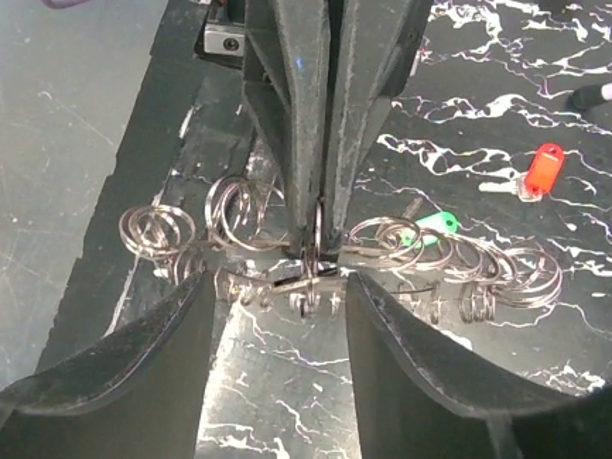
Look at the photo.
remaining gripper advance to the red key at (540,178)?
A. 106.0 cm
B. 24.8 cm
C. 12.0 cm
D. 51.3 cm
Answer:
B.
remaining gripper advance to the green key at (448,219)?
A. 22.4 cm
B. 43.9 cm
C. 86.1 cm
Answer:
A.
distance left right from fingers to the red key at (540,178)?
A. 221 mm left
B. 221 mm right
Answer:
B.
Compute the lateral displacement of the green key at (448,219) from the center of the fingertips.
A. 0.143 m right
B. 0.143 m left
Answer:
A.
